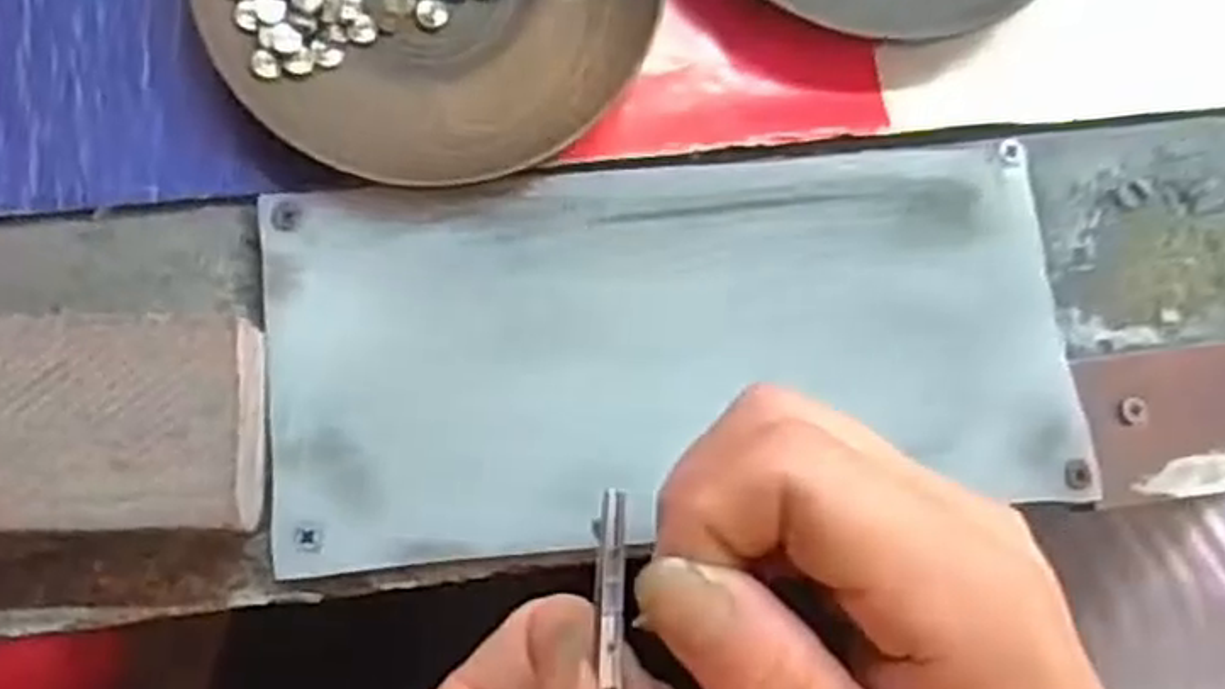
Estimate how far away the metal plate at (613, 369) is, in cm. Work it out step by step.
Edge pixels: (266, 390), (1055, 310)
Physical size ~ 19.7 cm
Apparent size = sqrt((1055 - 266)**2 + (390 - 310)**2) = 793 px
Focal length ~ 1090 px
Distance from the camera = focal length * physical size / apparent size = 1090 * 19.7 / 793 = 27.1 cm
